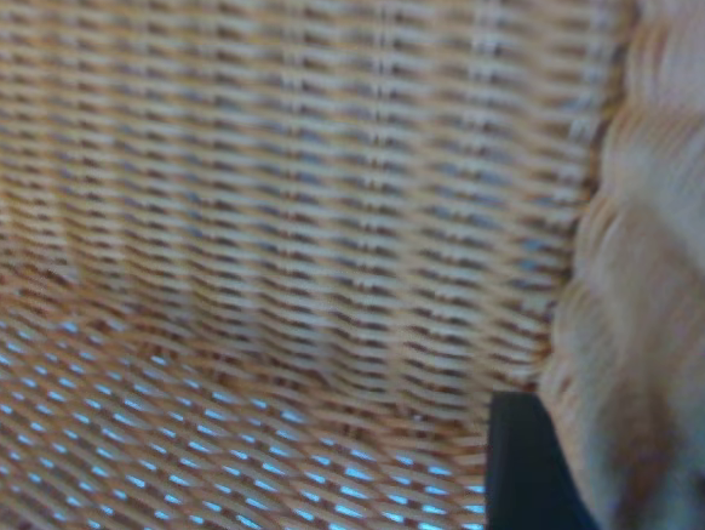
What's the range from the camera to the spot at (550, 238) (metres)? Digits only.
0.189
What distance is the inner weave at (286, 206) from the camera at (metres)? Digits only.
0.221
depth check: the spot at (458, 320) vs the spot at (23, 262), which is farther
spot at (23, 262)
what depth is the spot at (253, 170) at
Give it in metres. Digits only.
0.221
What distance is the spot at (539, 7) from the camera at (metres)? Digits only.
0.170
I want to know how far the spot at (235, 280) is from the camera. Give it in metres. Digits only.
0.239
